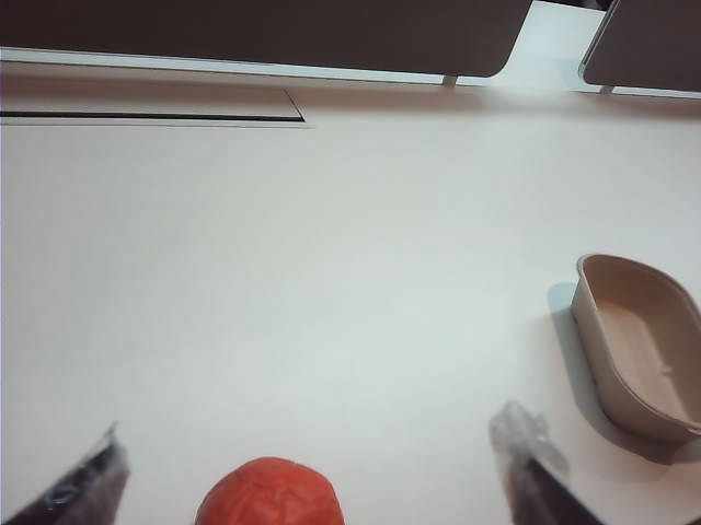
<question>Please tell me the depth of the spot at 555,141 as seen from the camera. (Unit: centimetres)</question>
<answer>79 centimetres</answer>
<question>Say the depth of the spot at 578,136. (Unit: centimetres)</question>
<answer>83 centimetres</answer>
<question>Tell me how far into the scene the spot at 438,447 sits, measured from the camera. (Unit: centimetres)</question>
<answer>34 centimetres</answer>
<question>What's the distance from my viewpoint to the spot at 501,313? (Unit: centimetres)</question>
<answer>46 centimetres</answer>
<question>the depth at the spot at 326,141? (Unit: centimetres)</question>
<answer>63 centimetres</answer>
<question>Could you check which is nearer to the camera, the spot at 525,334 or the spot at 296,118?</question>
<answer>the spot at 525,334</answer>
